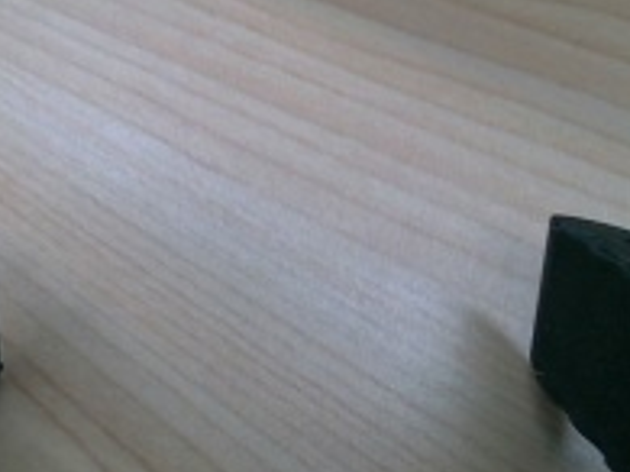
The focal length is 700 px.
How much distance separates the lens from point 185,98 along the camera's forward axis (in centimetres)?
12.4

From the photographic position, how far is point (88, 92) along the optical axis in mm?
122

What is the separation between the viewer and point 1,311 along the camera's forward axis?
0.334 ft

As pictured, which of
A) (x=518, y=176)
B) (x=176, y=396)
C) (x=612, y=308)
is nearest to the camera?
(x=612, y=308)

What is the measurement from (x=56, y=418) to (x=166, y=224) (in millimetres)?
34

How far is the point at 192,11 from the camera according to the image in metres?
0.134

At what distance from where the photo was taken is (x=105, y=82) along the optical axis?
123mm

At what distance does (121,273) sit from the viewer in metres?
0.108

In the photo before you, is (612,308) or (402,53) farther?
(402,53)

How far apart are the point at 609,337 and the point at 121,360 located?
0.063 m

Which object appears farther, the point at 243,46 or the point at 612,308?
the point at 243,46

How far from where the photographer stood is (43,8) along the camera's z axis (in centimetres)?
12.9

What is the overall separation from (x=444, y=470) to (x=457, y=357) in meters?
0.017

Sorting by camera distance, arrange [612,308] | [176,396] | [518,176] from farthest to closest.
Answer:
[518,176]
[176,396]
[612,308]

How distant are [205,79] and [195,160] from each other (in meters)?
0.018

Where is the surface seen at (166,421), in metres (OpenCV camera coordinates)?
(-0.021, 0.026, 0.099)

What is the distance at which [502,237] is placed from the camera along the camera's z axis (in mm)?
121

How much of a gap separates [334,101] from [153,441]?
2.63 inches

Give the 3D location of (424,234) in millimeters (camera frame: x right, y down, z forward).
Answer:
(17, 0, 119)

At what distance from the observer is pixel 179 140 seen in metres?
0.120

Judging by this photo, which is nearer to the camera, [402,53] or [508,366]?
[508,366]

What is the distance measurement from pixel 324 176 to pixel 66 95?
0.159 ft

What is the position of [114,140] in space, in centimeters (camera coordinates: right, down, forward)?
(-3.5, -1.7, 11.8)
